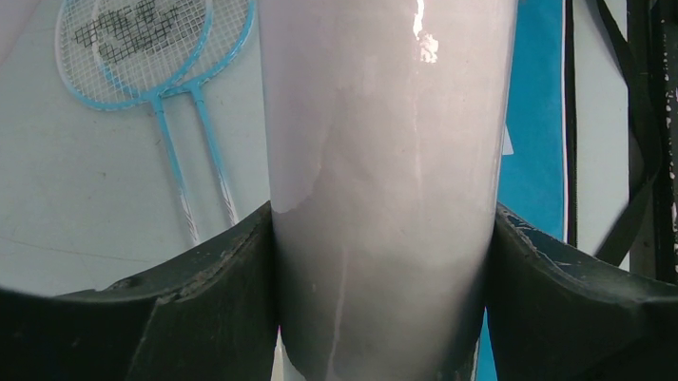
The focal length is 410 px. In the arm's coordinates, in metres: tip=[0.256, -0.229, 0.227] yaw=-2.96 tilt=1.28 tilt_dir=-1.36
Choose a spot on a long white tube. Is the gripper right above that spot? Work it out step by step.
Long white tube: pixel (388, 0)
Where the gripper would land: (384, 202)
Offset right in the picture ≈ 0.012 m
Offset up in the picture ≈ 0.016 m
Picture right, in the arm's axes = (cos(yaw), sin(yaw)) = (cos(-2.96), sin(-2.96)) = (-0.984, -0.181)
Picture up, in the arm's axes = (-sin(yaw), cos(yaw)) = (0.181, -0.984)
Move = offset right × picture right + offset up × picture up = 0.012 × (-0.984, -0.181) + 0.016 × (0.181, -0.984) = (-0.009, -0.018) m
Goal = tip + move = (0.256, -0.229) + (-0.009, -0.018) = (0.247, -0.247) m
Distance to move = √((-0.009)² + (-0.018)²) = 0.02012 m
Lined up (within 0.02 m)? 0.02012 ≥ 0.02, so no
